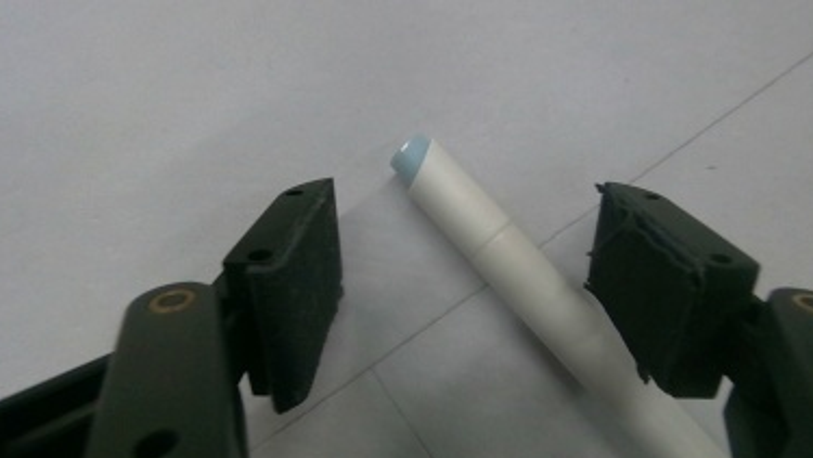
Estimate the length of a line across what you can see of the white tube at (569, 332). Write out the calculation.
Physical size ≈ 1.3 cm
Edge pixels: (552, 349), (596, 308)
Size in the image = sqrt((596 - 552)^2 + (349 - 308)^2) = 60 px
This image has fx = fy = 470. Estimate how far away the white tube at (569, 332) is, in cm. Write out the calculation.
Distance from the camera = focal length * physical size / size in the image = 470 * 1.3 / 60 = 10.2 cm
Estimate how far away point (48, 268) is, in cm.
10.6
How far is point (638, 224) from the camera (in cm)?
8.2
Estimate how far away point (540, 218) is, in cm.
11.1
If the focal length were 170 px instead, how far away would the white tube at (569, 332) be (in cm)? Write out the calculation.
Distance from the camera = focal length * physical size / size in the image = 170 * 1.3 / 60 = 3.7 cm
